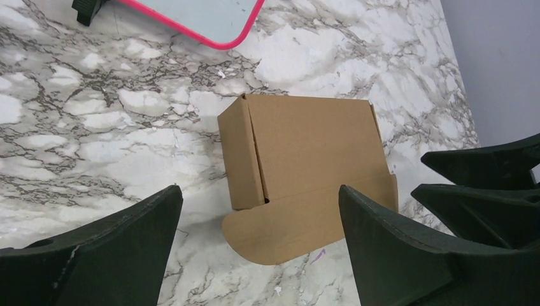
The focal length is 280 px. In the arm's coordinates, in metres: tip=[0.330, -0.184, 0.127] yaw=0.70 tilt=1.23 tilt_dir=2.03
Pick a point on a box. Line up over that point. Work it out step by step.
Box: pixel (302, 146)
Spot straight below the gripper: (190, 209)
Error right in the picture ≈ 0.081 m
Error up in the picture ≈ 0.056 m
Picture right, in the arm's axes = (cos(yaw), sin(yaw)) = (cos(0.70), sin(0.70)) = (0.765, 0.644)
Picture up, in the arm's axes = (-sin(yaw), cos(yaw)) = (-0.644, 0.765)
Move = error right × picture right + error up × picture up = 0.081 × (0.765, 0.644) + 0.056 × (-0.644, 0.765) = (0.026, 0.095) m
Goal = tip + move = (0.330, -0.184) + (0.026, 0.095) = (0.356, -0.089) m
Length of the move = √(0.026² + 0.095²) = 0.098 m
Lined up before the move (within 0.02 m)? 0.098 ≥ 0.02, so no
